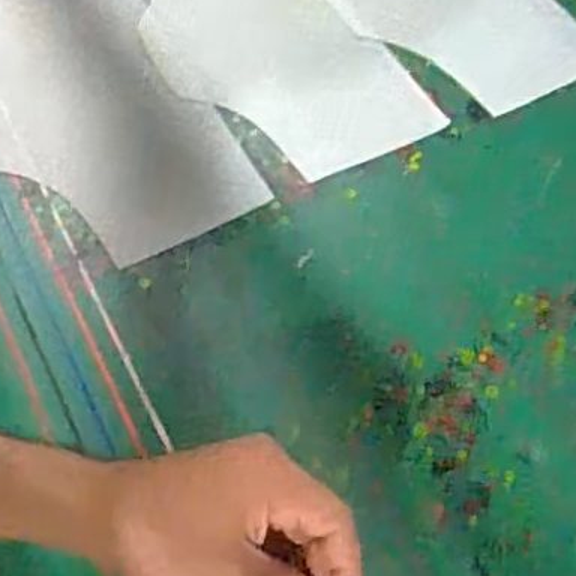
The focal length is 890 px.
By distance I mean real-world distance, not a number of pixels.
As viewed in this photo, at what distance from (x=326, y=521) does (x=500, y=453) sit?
0.200 meters

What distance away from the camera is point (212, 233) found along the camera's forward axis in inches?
25.67

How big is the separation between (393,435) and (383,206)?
18.2 cm

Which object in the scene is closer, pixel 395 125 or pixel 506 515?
pixel 506 515

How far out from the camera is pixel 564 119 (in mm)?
708

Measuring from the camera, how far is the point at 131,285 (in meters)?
0.632

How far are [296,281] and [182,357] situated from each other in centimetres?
9.7

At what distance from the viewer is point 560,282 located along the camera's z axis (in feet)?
2.100

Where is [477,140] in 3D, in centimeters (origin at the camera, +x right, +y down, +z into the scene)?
(15.1, -11.8, 70.5)

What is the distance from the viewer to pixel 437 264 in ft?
2.127

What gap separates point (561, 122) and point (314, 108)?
0.203 metres

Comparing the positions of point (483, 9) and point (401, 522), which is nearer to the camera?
point (401, 522)

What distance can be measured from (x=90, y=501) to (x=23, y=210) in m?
0.307

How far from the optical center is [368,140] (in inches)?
27.68

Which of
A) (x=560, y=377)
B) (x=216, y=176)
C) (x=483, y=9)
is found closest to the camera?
(x=560, y=377)

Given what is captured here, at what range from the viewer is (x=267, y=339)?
61.8 centimetres

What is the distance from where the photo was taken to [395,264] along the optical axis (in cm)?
65.0

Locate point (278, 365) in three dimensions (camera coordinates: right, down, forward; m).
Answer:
(-0.006, 0.053, 0.610)

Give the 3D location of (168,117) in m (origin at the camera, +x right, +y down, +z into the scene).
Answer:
(-0.096, -0.137, 0.715)

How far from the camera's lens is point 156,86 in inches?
28.87

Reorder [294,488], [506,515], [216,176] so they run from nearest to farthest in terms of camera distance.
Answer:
1. [294,488]
2. [506,515]
3. [216,176]

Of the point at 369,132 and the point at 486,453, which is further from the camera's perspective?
the point at 369,132

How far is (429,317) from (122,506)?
0.285m
